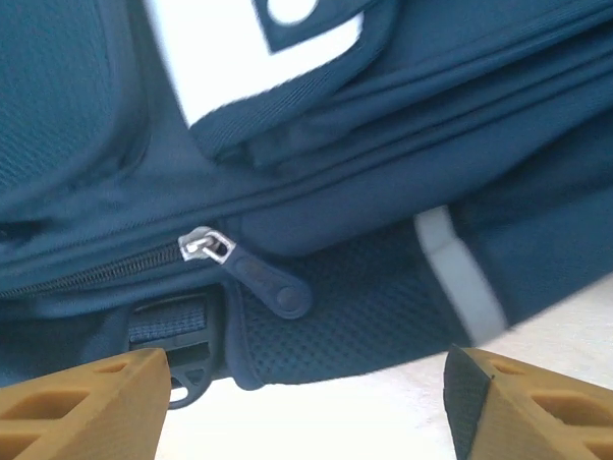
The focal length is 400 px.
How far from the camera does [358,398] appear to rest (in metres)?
0.175

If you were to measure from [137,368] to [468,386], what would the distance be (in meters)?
0.067

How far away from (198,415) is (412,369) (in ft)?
0.350

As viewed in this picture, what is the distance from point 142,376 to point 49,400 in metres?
0.016

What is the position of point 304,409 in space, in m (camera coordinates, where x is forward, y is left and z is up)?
(0.182, 0.001, -0.081)

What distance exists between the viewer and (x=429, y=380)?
0.549 feet

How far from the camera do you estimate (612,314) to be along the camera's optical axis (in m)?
0.149

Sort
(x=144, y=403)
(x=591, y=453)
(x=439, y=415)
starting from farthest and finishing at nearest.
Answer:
(x=439, y=415) > (x=144, y=403) > (x=591, y=453)

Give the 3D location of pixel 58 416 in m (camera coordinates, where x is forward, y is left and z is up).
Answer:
(0.074, 0.046, -0.034)

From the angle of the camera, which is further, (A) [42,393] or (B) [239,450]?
(B) [239,450]

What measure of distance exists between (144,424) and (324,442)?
0.391ft

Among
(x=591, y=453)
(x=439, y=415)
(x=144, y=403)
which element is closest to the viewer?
(x=591, y=453)

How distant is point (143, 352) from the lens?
0.087 metres

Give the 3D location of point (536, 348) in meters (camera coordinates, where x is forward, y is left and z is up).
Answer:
(0.156, -0.090, -0.046)

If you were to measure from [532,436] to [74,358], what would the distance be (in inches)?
5.20

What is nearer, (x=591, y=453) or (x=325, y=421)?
(x=591, y=453)

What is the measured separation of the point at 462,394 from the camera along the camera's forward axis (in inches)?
3.37

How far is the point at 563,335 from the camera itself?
0.154 meters

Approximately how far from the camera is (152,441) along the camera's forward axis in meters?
0.087

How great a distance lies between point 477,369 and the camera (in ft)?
0.260

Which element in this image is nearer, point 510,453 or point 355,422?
point 510,453

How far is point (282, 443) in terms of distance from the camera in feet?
0.607

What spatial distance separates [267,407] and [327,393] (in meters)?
0.030
